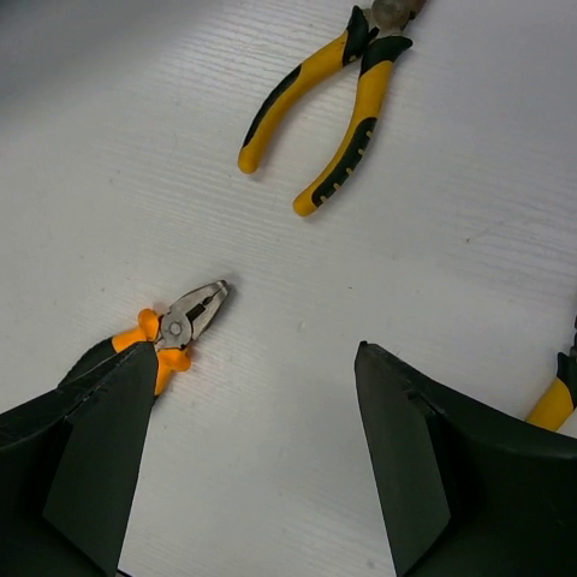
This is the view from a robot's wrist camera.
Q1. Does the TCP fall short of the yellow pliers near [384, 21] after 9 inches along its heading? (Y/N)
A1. N.

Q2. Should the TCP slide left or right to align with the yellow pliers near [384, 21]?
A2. Right, no doubt.

